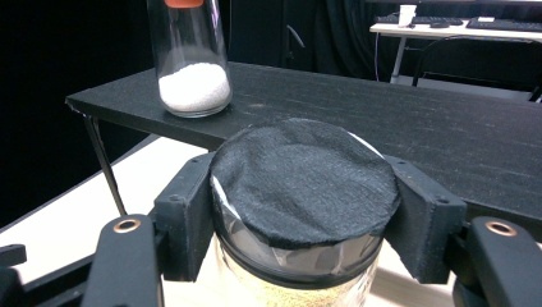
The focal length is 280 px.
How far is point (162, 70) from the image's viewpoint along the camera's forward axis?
0.735ft

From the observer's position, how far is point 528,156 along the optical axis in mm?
193

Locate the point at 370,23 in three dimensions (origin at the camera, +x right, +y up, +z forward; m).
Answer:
(0.712, 0.924, 1.974)

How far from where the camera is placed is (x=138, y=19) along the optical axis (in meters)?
1.31

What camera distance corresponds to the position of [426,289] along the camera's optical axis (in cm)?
33.8

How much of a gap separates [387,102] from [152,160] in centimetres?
48.0

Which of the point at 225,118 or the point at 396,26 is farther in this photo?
the point at 396,26

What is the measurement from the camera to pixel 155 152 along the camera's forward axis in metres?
0.61

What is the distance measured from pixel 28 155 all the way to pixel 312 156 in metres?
1.32

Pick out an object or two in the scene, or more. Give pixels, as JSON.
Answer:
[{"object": "dark fabric-like cap", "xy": [306, 183]}]

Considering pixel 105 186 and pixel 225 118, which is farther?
pixel 105 186

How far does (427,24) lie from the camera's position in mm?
1442

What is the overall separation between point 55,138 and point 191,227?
1.33 metres

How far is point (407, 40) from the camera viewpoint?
1.72 m

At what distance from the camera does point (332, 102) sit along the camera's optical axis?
0.908ft

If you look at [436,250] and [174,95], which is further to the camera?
[174,95]

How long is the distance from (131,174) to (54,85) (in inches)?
31.52

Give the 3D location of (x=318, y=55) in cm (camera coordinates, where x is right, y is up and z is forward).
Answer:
(38.8, 78.0, 222.2)
